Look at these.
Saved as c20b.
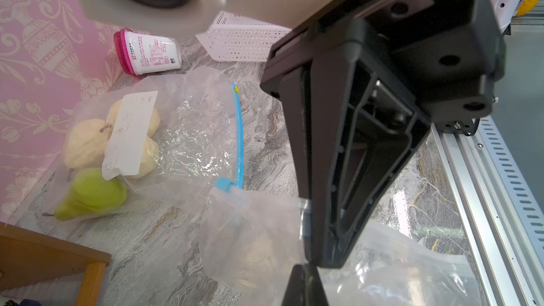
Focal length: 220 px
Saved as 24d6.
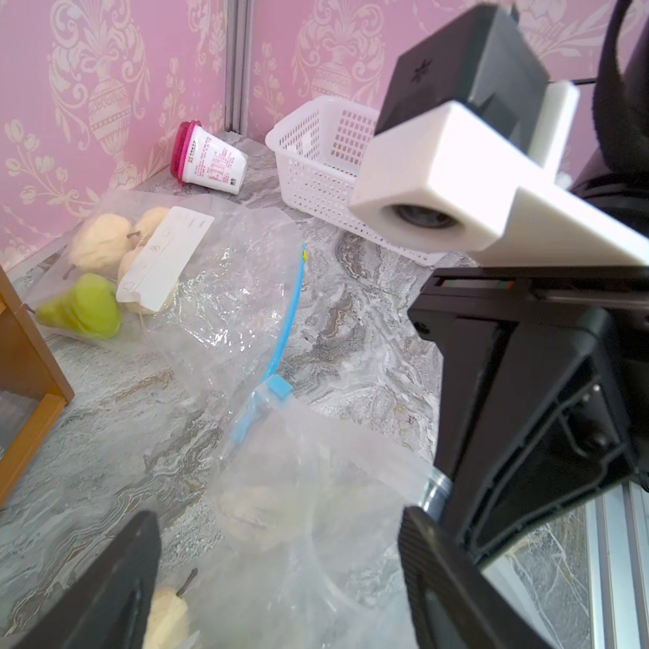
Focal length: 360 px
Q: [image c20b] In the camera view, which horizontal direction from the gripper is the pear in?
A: left
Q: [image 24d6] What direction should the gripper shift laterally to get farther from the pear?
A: right
